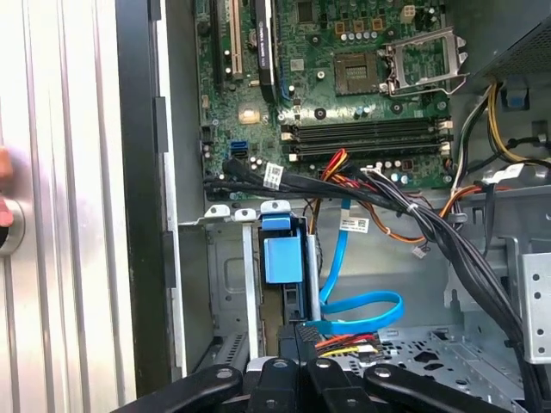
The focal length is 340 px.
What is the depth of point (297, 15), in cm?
34.2
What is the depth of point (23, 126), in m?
0.38
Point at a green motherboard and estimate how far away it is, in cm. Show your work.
Pixel: (328, 107)
Edges: (201, 94), (446, 94)
Span in the image = 446 - 201 = 245 px
Physical span ≈ 24.2 cm
Depth = focal length × physical span / span in the image = 340 × 24.2 / 245 = 33.6 cm
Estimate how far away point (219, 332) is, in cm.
35.3
